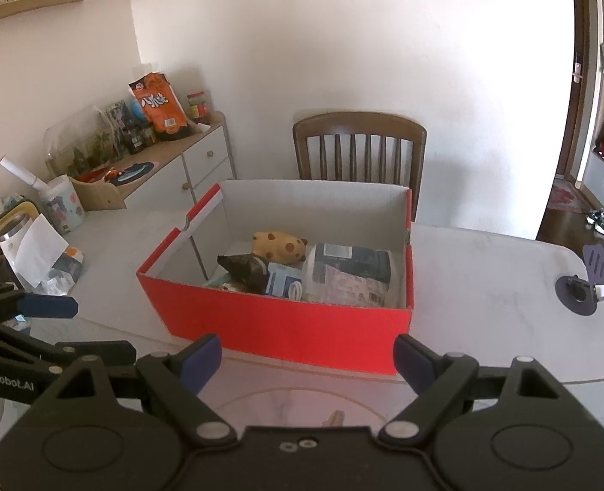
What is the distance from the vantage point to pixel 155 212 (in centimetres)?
65.6

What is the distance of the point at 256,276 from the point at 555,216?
2418 mm

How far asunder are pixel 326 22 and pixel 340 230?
81.3 cm

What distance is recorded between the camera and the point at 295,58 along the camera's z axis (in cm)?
96.2

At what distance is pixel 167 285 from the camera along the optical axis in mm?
299

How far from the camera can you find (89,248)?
57.6cm

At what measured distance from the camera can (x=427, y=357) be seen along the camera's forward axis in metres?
0.094

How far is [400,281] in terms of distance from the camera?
367mm

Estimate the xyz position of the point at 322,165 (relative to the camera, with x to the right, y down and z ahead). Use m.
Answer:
(0.076, -0.297, 1.153)

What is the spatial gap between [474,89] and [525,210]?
54.2 centimetres

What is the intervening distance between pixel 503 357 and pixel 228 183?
438mm

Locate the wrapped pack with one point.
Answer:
(350, 271)

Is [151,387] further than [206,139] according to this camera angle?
No

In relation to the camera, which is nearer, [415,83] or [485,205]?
[415,83]

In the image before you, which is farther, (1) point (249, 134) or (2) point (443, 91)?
(1) point (249, 134)

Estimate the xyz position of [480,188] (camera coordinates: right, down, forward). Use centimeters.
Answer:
(67.6, -22.7, 107.0)

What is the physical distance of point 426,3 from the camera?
28.88 inches

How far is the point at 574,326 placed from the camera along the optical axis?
11.99 inches
